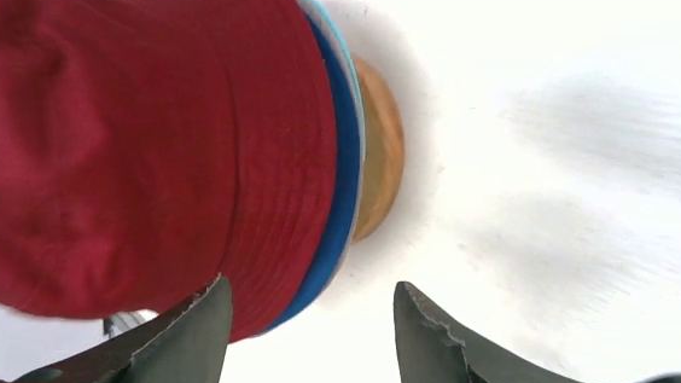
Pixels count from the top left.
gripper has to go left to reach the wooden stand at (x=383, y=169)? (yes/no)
no
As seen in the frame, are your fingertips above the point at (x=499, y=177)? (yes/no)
no
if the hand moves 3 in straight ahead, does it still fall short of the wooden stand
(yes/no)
yes
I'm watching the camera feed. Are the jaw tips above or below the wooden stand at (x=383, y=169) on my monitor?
below
